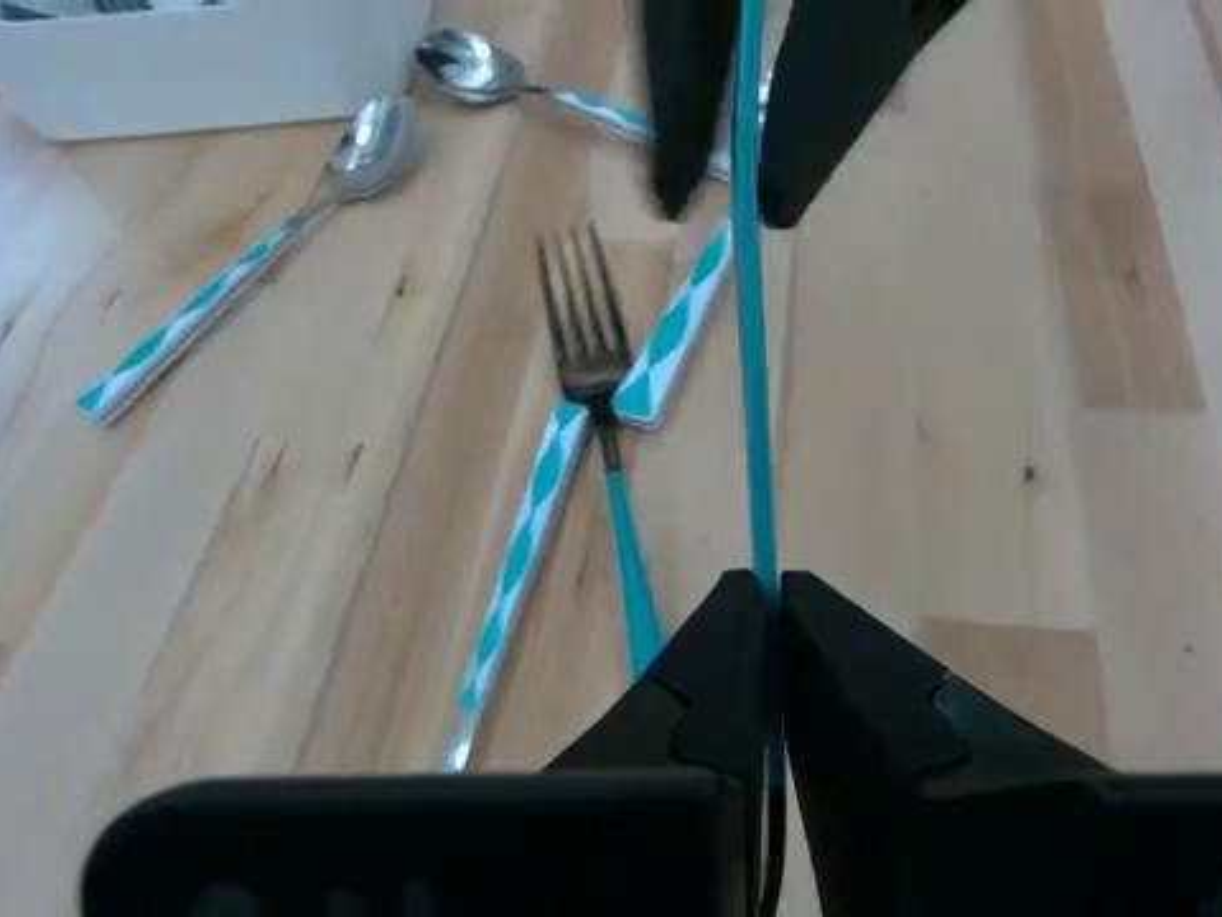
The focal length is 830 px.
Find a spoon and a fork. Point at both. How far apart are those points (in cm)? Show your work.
Spoon: at (378, 149), depth: about 33.4 cm
Fork: at (581, 314), depth: about 29.5 cm
Difference in the image plane: about 11.6 cm
Depth difference = 33.4 - 29.5 = 3.9 cm
Total distance = sqrt(difference in the image plane^2 + depth difference^2) = sqrt(11.6^2 + 3.9^2) = 12.2 cm
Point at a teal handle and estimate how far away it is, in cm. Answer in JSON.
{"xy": [640, 612], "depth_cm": 22.9}
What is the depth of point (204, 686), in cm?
23.1
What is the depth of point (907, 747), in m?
0.062
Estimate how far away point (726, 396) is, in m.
0.271
